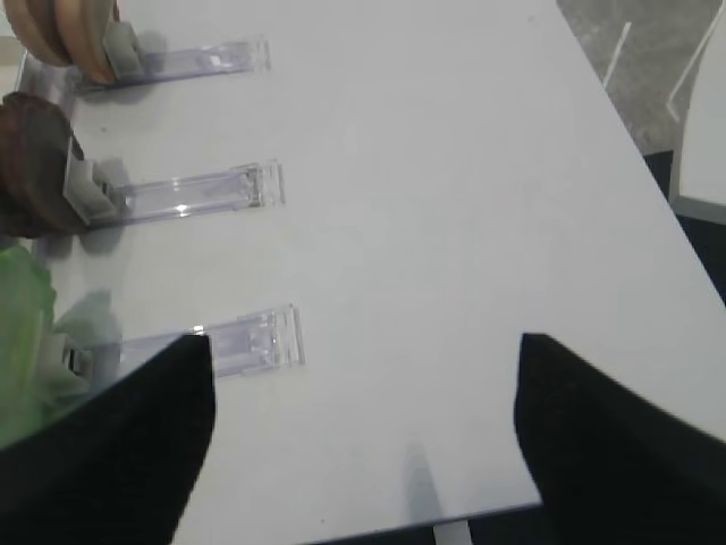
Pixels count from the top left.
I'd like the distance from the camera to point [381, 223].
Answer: It's roughly 40 cm from the lens.
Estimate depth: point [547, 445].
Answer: It's roughly 11 cm from the lens.
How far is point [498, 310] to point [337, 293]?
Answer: roughly 11 cm
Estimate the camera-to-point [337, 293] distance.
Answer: Its depth is about 37 cm.
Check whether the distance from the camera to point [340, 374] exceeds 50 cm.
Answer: no
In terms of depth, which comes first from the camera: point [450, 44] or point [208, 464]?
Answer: Point [208, 464] is closer.
